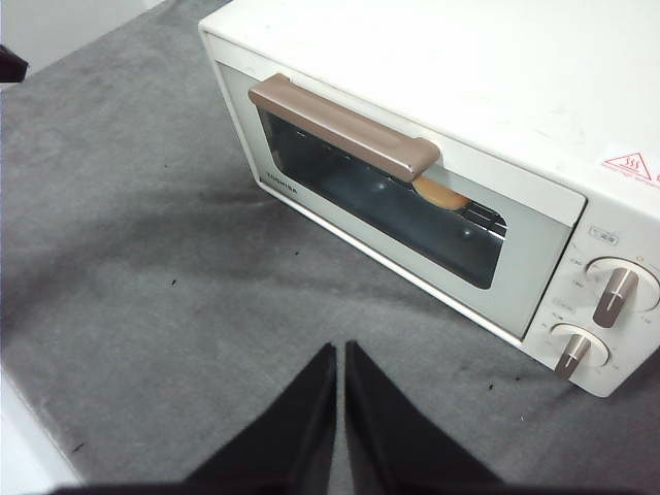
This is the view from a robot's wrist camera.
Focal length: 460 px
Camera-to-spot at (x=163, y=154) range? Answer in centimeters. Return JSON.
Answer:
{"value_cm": 58.2}
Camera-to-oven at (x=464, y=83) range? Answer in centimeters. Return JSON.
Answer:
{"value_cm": 27.2}
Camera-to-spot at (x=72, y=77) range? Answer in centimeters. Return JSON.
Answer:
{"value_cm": 70.7}
